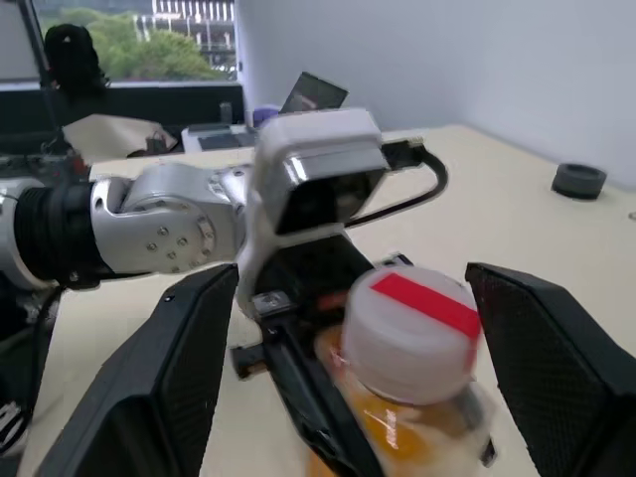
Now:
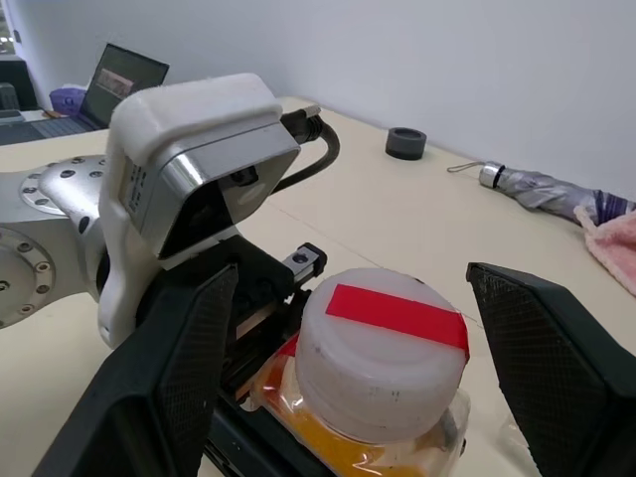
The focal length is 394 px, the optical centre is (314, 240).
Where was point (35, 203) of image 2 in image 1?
[214, 190]
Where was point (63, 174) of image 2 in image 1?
[236, 174]
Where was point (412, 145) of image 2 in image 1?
[586, 184]
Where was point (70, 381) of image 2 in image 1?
hidden
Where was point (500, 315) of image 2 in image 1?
on the gripper
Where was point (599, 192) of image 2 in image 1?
out of view
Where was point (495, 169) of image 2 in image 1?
out of view
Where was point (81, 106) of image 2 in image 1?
hidden
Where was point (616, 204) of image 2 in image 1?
out of view
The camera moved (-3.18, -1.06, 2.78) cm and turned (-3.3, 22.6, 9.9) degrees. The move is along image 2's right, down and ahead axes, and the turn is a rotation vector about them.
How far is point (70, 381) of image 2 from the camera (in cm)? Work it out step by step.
Same point in image 1: hidden, so can't triangulate
Estimated depth ≈ 25.0 cm
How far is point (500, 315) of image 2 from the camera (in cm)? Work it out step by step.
Same point in image 1: it moves with the camera, so can't triangulate
Estimated depth ≈ 8.6 cm
